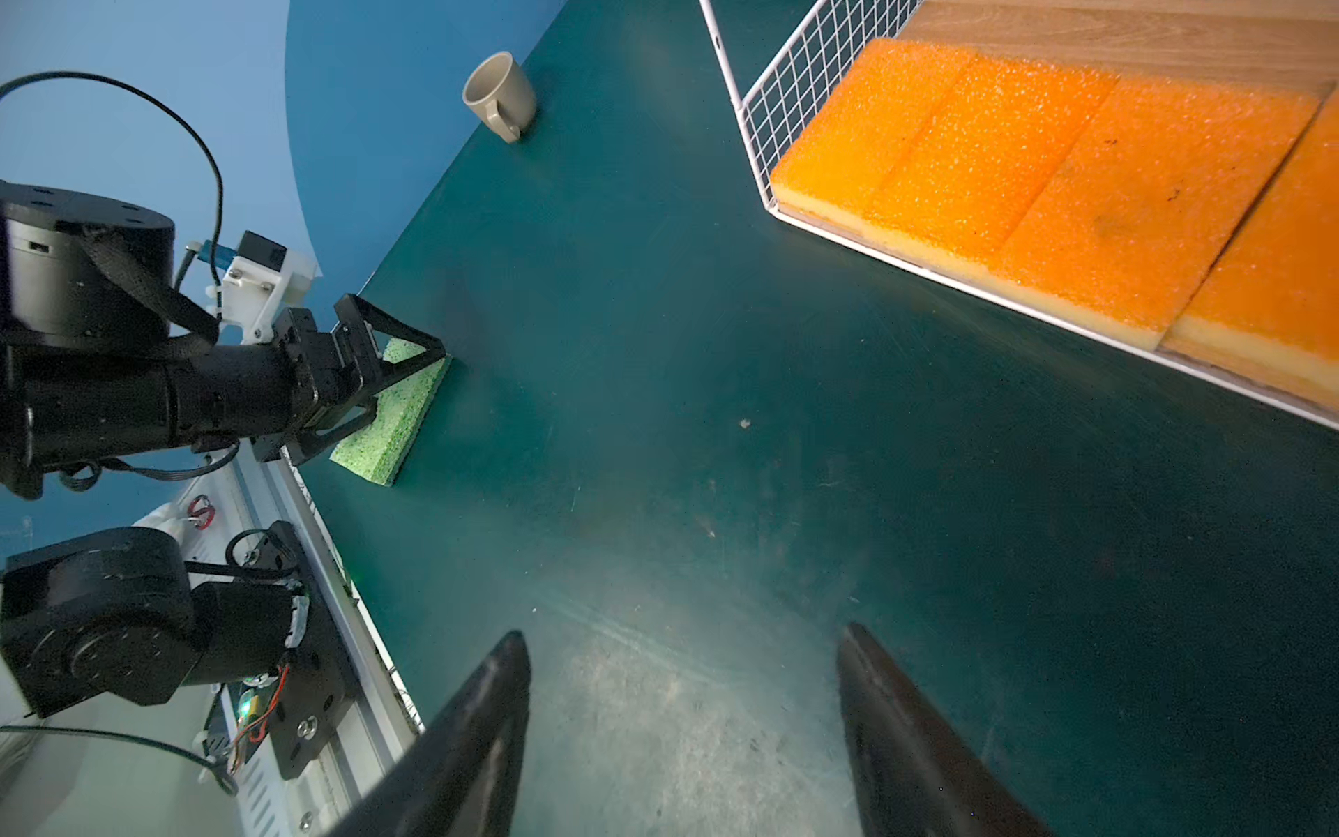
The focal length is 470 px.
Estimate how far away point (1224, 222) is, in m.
0.189
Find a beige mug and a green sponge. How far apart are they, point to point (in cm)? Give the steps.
Beige mug: pixel (499, 94), depth ≈ 47.1 cm
Green sponge: pixel (374, 451), depth ≈ 38.8 cm
Gap in the image plane ≈ 33.1 cm
Depth gap = 47.1 − 38.8 = 8.3 cm
Distance = √(gap in the image plane² + depth gap²) = √(33.1² + 8.3²) = 34.1 cm
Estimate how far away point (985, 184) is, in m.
0.237
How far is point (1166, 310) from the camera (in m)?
0.187
